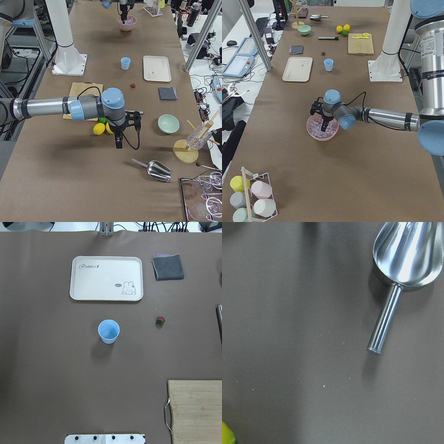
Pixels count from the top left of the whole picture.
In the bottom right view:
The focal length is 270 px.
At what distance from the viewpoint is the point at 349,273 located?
0.388 meters

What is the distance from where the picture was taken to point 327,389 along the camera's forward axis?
14.64 inches

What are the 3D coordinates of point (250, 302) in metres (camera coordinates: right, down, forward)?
(-0.117, -0.044, 0.380)

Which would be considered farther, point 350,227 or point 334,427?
point 350,227

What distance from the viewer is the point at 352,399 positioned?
0.372 metres

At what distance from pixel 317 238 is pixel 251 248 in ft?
0.318

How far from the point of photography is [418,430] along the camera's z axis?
37.0 cm

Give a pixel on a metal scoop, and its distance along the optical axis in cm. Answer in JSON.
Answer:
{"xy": [410, 244], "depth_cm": 37.3}

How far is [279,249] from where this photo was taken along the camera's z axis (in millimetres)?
388

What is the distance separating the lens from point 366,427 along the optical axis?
369 millimetres

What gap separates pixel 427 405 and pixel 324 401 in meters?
0.142

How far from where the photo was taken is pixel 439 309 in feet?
1.269

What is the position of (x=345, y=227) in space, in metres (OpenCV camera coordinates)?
(0.019, -0.156, 0.395)

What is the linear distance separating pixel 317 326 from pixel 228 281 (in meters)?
0.143

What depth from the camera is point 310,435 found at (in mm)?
365

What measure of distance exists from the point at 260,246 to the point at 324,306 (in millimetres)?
129
